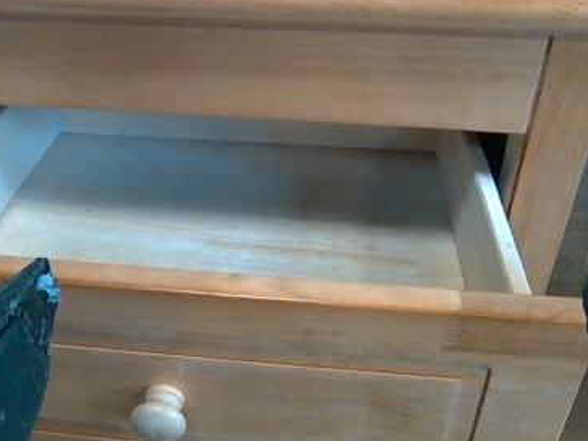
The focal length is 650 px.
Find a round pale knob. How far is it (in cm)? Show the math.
Pixel: (159, 420)
Edge pixels: (132, 413), (182, 413)
Size in pixels = 182 - 132 = 50 px
True size ≈ 2.3 cm
Distance from the camera = focal length * true size / size in pixels = 650 * 2.3 / 50 = 29.9 cm
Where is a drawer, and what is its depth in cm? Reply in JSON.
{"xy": [271, 299], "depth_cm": 26.3}
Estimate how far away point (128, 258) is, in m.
0.436
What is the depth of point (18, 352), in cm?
8.4
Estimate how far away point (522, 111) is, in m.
0.360
